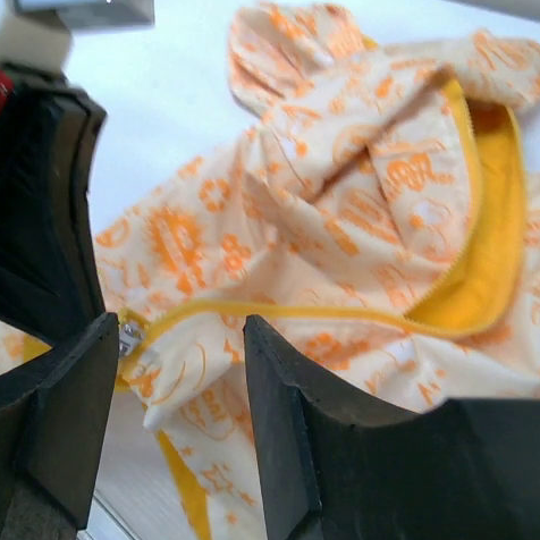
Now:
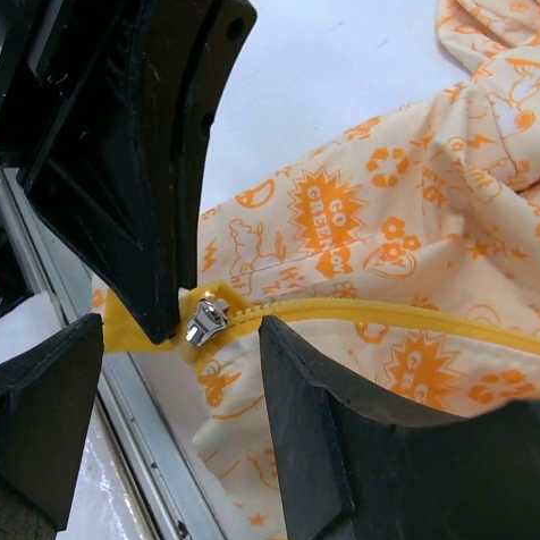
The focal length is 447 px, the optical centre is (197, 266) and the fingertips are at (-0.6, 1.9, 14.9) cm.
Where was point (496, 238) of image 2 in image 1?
[302, 238]
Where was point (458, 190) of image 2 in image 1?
[269, 205]
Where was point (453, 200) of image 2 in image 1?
[266, 214]
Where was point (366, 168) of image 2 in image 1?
[199, 198]
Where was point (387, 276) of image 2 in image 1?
[233, 285]
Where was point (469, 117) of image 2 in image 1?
[264, 151]
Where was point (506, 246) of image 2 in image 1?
[310, 242]
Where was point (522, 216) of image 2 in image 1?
[314, 217]
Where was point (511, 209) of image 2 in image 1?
[306, 214]
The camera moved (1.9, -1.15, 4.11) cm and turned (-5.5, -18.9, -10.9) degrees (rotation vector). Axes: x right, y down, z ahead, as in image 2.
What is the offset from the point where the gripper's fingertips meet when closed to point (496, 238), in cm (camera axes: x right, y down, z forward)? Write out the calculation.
Match in image 1: (302, 238)
Lens distortion: small
With the camera's turn undone = (302, 238) rotated by (5.5, 18.9, 10.9) degrees = (487, 226)
Parallax in y = 226 - 238 = -12 px
Pixels from centre = 226 - 266 = -40 px
Depth = (focal length · move down - pixels from centre · move ahead) / parallax = (447 · (-1.15) - (-40) · 4.11) / (-12) = (-514.05 - (-164.4)) / (-12) = -349.65 / (-12) = 29.1 cm
Right of the camera ≈ 19.7 cm
Down from the camera ≈ -1.8 cm
From the fingertips = (right, down, depth) - fingertips = (19.7, -1.8, 29.1) - (-0.6, 1.9, 14.9) = (20.3, -3.7, 14.2) cm
Between the fingers? no
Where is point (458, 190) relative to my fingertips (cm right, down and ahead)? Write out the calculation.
Match in image 1: (269, 205)
Lens distortion: small
With the camera's turn undone = (269, 205) rotated by (5.5, 18.9, 10.9) degrees = (454, 182)
Parallax in y = 182 - 190 = -8 px, too small to triangulate
Estimated depth ≈ 28.6 cm
Right of the camera ≈ 16.9 cm
Down from the camera ≈ -5.0 cm
From the fingertips = (right, down, depth) - fingertips = (16.9, -5.0, 28.6) - (-0.6, 1.9, 14.9) = (17.5, -6.9, 13.7) cm
Between the fingers? no
